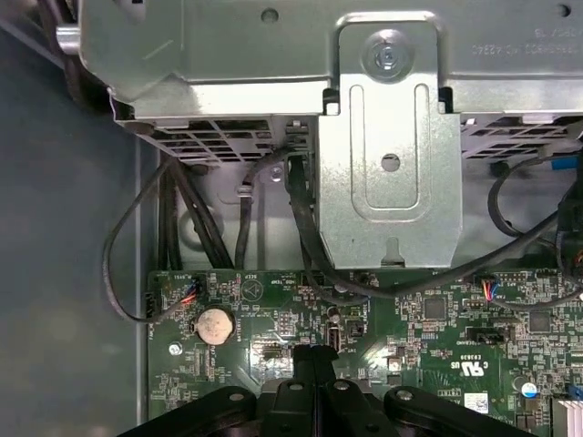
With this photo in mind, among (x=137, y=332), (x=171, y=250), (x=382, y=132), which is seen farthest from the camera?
(x=171, y=250)

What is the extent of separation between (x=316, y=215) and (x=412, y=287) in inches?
3.58

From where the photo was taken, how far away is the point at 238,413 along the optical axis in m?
0.102

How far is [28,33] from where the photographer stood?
0.391 feet

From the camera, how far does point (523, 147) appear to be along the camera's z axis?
17.7 centimetres

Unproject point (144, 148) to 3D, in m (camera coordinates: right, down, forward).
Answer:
(-0.082, -0.042, 0.203)

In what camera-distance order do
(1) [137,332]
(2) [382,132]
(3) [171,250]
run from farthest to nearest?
(3) [171,250], (1) [137,332], (2) [382,132]

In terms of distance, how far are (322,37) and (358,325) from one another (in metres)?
0.146

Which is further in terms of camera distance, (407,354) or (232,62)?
(407,354)

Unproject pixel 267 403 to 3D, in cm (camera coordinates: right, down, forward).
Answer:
(-0.7, 5.5, 10.8)

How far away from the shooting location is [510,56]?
123 millimetres

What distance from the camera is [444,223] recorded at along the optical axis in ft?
0.397

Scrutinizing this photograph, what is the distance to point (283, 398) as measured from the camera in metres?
0.104

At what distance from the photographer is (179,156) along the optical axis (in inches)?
7.57

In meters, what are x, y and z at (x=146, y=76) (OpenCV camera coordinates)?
(-0.037, -0.038, 0.093)

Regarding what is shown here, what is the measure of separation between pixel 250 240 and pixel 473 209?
5.31 inches

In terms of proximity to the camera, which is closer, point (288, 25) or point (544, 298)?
point (288, 25)

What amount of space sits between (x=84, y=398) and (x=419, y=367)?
0.167 meters

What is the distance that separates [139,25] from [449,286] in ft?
0.623

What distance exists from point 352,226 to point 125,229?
124 mm

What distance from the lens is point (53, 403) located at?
130 mm

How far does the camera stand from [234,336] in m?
0.204

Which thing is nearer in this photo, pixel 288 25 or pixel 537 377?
pixel 288 25
